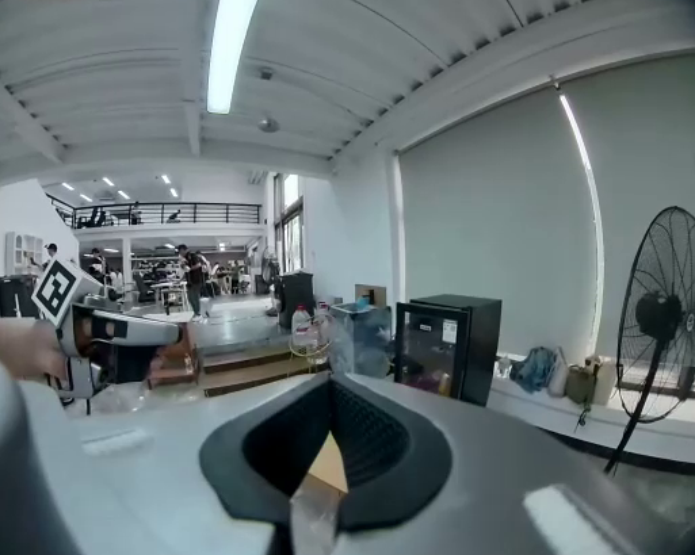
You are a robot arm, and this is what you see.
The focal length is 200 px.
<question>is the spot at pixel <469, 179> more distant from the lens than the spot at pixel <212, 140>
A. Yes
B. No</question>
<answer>B</answer>
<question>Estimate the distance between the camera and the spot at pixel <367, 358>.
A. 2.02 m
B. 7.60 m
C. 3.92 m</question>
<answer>A</answer>
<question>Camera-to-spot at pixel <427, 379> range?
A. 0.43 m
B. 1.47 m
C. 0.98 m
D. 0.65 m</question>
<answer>C</answer>
